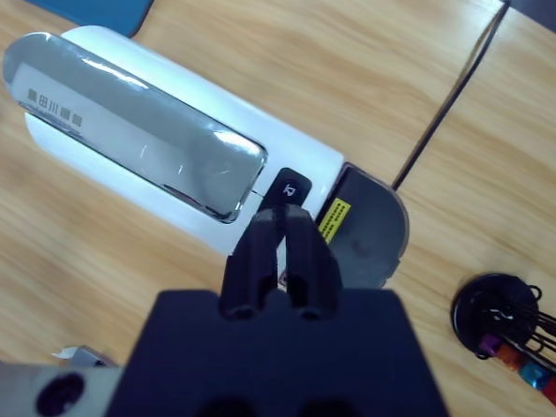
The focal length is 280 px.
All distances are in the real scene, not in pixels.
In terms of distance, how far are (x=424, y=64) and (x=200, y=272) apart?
40.1 centimetres

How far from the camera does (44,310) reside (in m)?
0.397

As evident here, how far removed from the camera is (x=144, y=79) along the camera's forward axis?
0.168 m

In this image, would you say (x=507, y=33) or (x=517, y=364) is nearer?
(x=517, y=364)

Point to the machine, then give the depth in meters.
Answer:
(157, 128), 0.162 meters

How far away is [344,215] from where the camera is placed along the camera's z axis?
0.674ft

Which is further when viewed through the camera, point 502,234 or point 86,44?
point 502,234

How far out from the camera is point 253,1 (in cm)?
37.7

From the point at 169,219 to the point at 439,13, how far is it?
417mm

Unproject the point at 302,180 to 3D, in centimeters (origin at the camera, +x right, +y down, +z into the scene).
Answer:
(1.4, -1.5, 15.6)

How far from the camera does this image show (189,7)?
0.383 m

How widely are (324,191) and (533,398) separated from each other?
464 millimetres

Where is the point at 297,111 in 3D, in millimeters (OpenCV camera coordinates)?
(26, -127, 374)

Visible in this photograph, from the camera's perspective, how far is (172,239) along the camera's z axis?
38.5cm

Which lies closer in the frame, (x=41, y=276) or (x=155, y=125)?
(x=155, y=125)

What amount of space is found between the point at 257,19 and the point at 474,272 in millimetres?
436

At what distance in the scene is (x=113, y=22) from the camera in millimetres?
386

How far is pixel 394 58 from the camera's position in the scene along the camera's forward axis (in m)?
0.366
